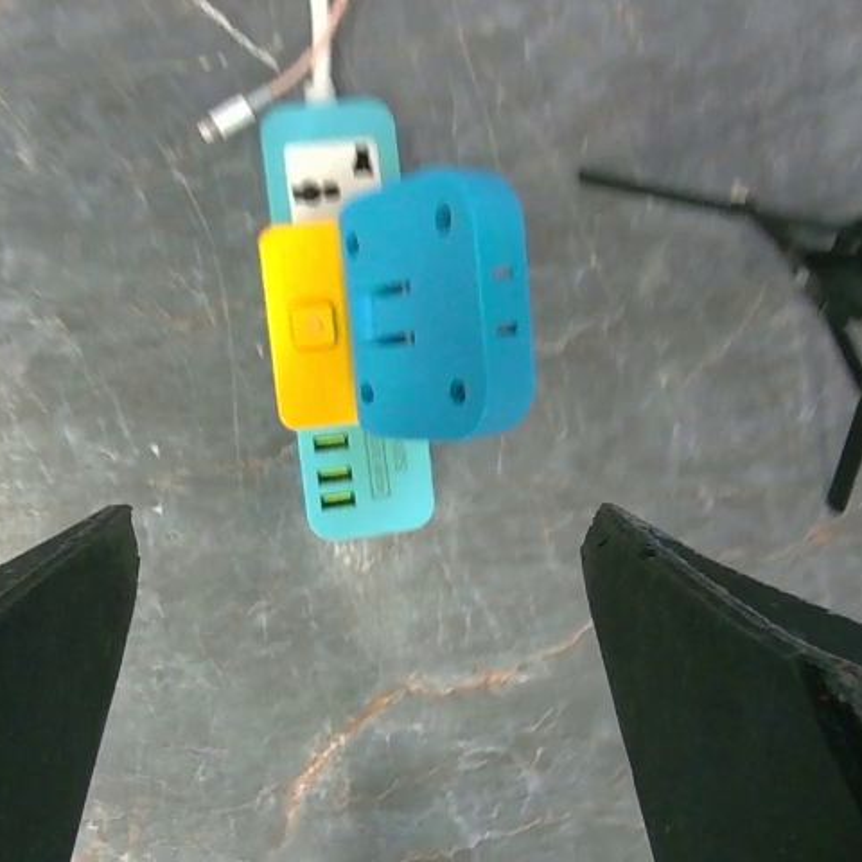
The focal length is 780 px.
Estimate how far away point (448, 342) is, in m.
0.18
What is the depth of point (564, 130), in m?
0.32
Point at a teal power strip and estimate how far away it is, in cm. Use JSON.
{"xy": [369, 474], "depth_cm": 28.9}
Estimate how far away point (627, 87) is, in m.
0.32
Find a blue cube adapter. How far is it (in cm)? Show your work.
Location: (431, 234)
Endpoints: (427, 169), (452, 441)
Apparent span = √((452 − 427)² + (441 − 169)²) = 273 px
Actual span ≈ 6.4 cm
Depth = focal length × actual span ÷ apparent span = 780 × 6.4 ÷ 273 = 18.3 cm
